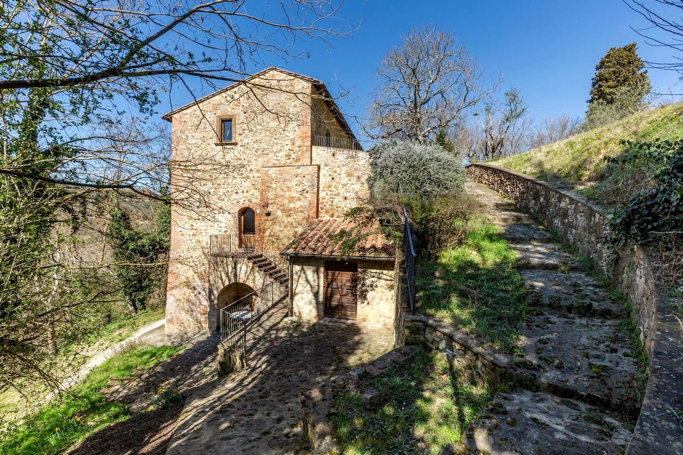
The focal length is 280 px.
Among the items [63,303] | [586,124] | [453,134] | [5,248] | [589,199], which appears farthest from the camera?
[453,134]

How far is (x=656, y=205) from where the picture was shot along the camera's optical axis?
3.61 metres

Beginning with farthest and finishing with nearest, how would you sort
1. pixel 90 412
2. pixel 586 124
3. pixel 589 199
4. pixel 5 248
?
pixel 586 124 > pixel 90 412 > pixel 589 199 > pixel 5 248

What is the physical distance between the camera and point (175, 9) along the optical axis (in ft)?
10.2

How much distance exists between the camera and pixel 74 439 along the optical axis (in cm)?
615

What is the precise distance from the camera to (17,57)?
263cm

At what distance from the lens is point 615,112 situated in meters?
13.2

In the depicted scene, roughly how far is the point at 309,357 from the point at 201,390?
2.65m

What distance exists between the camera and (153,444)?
5.14 m

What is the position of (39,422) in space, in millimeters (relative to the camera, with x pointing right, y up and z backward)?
(-6331, -4100, -5883)

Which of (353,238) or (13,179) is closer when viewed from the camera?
(13,179)

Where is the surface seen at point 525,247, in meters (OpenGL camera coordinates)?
(4.09, -0.44, -6.22)

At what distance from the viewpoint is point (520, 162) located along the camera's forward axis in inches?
480

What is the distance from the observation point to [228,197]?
41.9ft

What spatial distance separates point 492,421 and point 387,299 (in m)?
6.77

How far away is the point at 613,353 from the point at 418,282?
2.89m

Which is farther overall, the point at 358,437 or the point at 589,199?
the point at 589,199

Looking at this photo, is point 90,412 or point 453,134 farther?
point 453,134

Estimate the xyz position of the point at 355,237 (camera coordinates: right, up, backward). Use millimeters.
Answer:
(445, -321, -8891)

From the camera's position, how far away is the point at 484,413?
2375 millimetres

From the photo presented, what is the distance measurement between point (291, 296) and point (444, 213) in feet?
19.3

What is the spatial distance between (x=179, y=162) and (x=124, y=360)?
10.6 meters

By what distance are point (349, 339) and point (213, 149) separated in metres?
10.3
